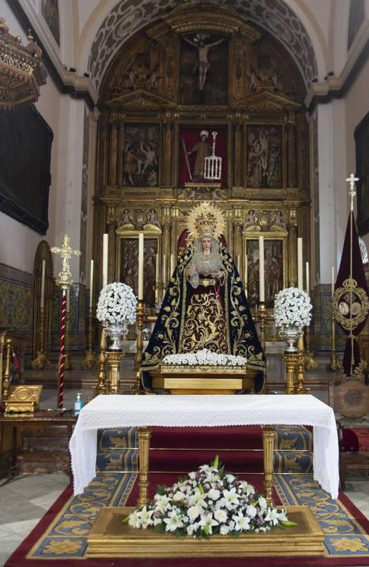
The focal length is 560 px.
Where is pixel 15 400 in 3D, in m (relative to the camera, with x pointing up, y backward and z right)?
(-1.23, -5.91, -1.77)

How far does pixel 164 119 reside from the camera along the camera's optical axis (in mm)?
15371

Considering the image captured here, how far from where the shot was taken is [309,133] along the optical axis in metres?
15.2

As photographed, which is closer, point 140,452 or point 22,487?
point 140,452

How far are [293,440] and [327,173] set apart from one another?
932 cm

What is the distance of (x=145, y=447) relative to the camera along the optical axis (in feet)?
15.0

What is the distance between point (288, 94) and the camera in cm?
1545

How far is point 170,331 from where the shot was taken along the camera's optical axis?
737 cm

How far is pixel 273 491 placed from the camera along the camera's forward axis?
17.1 feet

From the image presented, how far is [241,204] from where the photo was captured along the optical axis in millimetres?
14919

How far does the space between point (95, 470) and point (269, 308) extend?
891 cm

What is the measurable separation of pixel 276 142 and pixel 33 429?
37.2 ft

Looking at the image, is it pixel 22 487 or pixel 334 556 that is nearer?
pixel 334 556

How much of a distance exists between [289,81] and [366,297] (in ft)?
30.2

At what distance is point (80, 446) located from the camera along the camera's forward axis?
176 inches

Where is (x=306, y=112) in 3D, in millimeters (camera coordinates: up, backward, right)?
(4764, -15307, 3381)

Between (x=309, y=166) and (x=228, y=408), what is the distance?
12.0m

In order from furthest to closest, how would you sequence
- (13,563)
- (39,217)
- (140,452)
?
(39,217), (140,452), (13,563)

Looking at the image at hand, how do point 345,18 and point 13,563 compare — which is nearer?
point 13,563

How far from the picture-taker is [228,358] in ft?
22.0

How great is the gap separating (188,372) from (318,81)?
10.1m

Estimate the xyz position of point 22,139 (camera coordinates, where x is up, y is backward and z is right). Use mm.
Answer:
(2754, -10718, -3086)

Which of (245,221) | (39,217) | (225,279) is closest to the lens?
(225,279)
